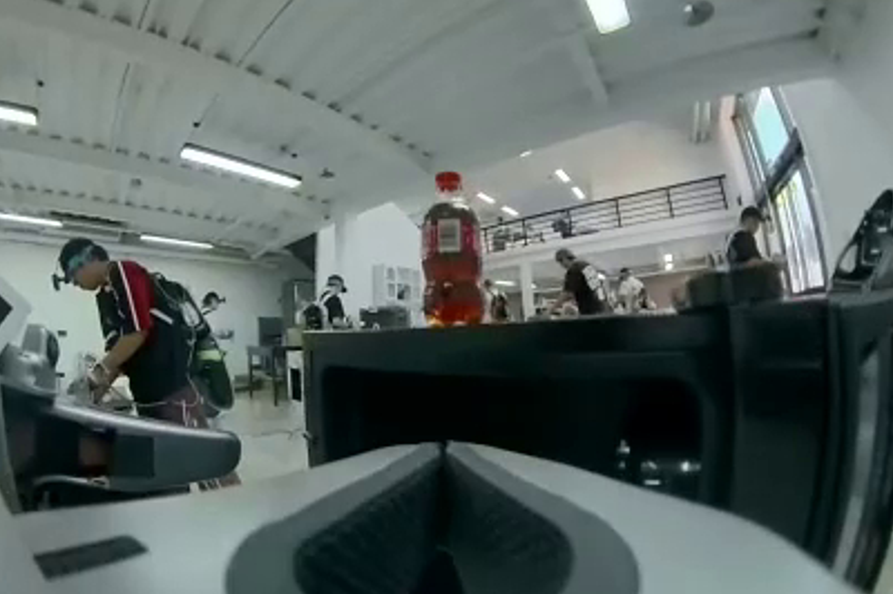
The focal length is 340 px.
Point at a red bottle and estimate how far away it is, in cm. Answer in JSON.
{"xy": [452, 228], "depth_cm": 31.0}
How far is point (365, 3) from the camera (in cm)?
154.8
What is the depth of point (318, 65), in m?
1.986
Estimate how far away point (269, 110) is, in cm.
234.1
